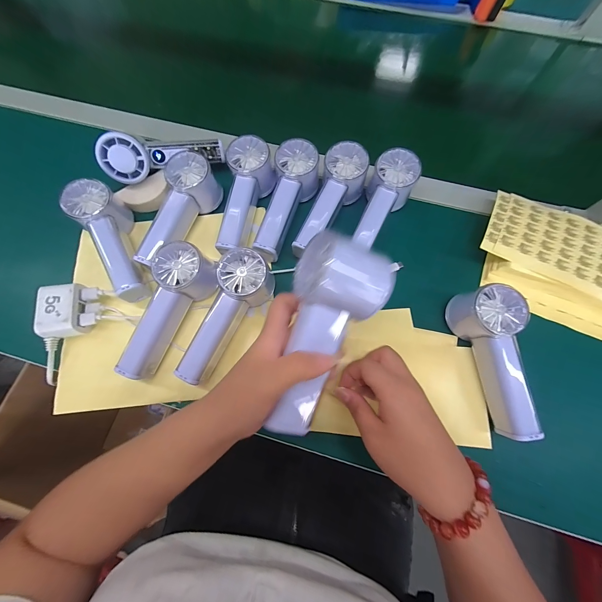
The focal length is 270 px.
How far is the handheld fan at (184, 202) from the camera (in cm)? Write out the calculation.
Edge pixels: (188, 151), (148, 266)
True size ≈ 15.3 cm
Size in the image = √((188 − 148)² + (266 − 151)²) = 122 px
Distance from the camera = focal length × true size / size in the image = 270 × 15.3 / 122 = 33.9 cm
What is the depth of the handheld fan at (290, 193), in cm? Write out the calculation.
Edge pixels: (303, 139), (273, 262)
True size ≈ 15.8 cm
Size in the image = √((303 − 273)² + (262 − 139)²) = 127 px
Distance from the camera = focal length × true size / size in the image = 270 × 15.8 / 127 = 33.6 cm
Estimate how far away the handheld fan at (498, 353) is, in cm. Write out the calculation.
Edge pixels: (475, 290), (542, 439)
True size ≈ 17.3 cm
Size in the image = √((542 − 475)² + (439 − 290)²) = 163 px
Distance from the camera = focal length × true size / size in the image = 270 × 17.3 / 163 = 28.7 cm
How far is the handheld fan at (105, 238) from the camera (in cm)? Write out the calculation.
Edge pixels: (76, 179), (149, 295)
True size ≈ 16.4 cm
Size in the image = √((149 − 76)² + (295 − 179)²) = 137 px
Distance from the camera = focal length × true size / size in the image = 270 × 16.4 / 137 = 32.3 cm
